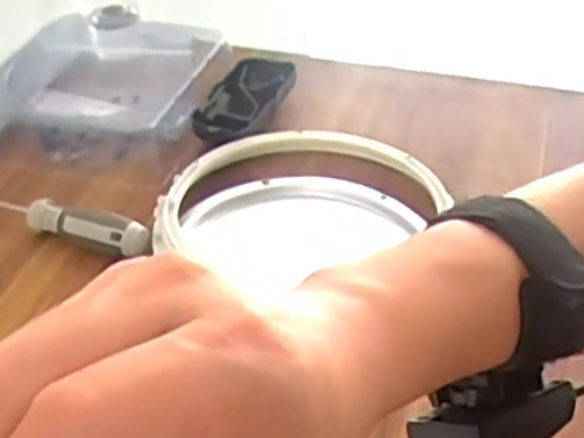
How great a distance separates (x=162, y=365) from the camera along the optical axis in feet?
0.552

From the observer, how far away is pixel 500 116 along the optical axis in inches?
27.13

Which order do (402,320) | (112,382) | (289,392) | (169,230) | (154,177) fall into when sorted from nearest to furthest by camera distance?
(112,382) → (289,392) → (402,320) → (169,230) → (154,177)

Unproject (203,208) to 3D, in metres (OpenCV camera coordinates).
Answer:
(-0.065, -0.008, 0.605)

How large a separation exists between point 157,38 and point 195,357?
632 millimetres

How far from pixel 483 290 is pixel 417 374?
0.123 ft

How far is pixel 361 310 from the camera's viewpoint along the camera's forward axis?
10.05 inches

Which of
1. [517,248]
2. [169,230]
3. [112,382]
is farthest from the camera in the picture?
[169,230]

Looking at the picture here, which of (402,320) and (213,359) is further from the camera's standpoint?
(402,320)

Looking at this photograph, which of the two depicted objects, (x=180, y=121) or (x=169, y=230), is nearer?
(x=169, y=230)

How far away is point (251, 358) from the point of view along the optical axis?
0.588 feet

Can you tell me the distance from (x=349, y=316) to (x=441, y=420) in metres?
0.089

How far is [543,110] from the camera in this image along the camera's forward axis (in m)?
0.704

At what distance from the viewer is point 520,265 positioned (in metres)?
0.287

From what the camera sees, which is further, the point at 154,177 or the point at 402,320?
the point at 154,177

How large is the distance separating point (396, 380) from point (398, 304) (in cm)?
2.5

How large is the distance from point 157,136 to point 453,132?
240 mm

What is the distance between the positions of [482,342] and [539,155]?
16.64 inches

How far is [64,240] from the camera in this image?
56.6cm

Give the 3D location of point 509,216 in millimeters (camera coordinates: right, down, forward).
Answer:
(77, -1, 298)

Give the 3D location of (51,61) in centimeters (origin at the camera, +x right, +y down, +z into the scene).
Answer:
(-21.6, -14.1, 73.2)

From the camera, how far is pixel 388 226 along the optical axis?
0.597 meters

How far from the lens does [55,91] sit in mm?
715
